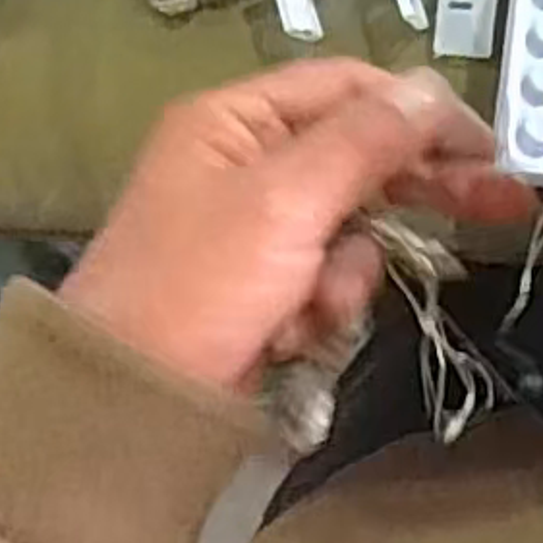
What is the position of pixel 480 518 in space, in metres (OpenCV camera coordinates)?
(0.086, 0.102, 0.463)

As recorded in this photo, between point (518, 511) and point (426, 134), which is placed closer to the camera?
point (426, 134)

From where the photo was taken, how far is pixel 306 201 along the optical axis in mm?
270

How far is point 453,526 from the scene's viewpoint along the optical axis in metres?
0.467

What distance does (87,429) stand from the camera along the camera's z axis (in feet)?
0.851

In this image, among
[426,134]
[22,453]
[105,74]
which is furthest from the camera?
[105,74]

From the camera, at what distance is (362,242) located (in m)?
0.302

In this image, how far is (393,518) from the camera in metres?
0.482

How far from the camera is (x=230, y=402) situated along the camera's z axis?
27.5cm

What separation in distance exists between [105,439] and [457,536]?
0.241 m

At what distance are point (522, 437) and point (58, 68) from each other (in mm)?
245

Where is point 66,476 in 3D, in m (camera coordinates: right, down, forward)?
(-0.045, 0.045, 0.261)

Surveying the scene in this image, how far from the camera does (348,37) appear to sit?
0.380 meters

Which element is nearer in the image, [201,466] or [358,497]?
[201,466]

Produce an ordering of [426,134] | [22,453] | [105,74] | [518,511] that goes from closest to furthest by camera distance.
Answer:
[22,453] → [426,134] → [105,74] → [518,511]

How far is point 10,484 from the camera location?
0.254 m

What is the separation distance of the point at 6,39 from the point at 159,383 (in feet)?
0.601

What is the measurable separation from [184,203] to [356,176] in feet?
0.139

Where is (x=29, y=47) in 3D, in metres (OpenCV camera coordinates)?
(-0.082, -0.077, 0.395)

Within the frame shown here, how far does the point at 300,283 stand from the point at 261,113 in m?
0.048

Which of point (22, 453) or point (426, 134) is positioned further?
point (426, 134)

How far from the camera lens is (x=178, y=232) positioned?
0.270 meters
